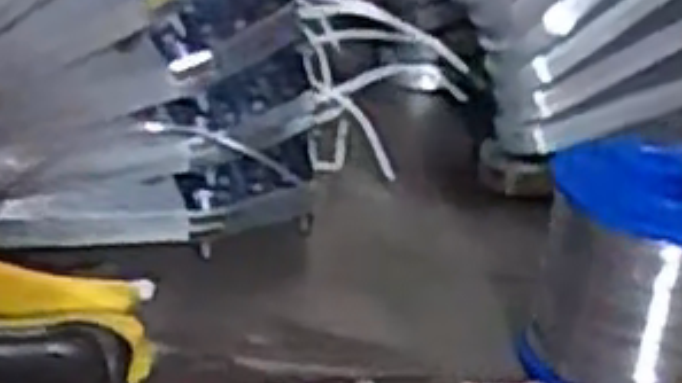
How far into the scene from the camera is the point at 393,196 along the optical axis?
52.8 cm

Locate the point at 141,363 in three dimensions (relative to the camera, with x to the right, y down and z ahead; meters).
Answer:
(-0.057, 0.049, 0.411)

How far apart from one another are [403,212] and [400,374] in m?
0.103

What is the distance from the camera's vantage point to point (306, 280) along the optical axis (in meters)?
0.480

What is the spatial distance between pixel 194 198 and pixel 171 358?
6.4cm

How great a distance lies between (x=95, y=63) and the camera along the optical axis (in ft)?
1.451

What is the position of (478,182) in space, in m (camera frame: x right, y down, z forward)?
(0.052, -0.004, 0.545)

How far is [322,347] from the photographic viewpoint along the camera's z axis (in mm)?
431

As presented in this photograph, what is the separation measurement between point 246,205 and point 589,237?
0.114 m

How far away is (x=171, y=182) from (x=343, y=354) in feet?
0.256

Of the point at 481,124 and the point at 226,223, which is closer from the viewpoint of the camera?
the point at 226,223

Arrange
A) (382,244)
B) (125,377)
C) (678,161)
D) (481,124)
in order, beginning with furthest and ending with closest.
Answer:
(481,124) > (382,244) > (678,161) > (125,377)

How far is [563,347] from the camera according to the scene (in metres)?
0.436

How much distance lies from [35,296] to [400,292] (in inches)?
4.92

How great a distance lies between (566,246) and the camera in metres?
0.429

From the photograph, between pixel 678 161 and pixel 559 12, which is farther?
pixel 559 12

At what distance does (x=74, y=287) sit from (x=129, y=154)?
1.95 inches

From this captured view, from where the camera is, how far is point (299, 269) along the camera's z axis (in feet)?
1.617

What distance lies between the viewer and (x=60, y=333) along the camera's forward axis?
0.401 m

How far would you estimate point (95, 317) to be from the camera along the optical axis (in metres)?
0.408

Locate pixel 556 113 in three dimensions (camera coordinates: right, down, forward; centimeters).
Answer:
(8.2, -3.0, 54.6)

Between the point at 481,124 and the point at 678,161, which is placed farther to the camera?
the point at 481,124

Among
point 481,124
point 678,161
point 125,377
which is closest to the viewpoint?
point 125,377
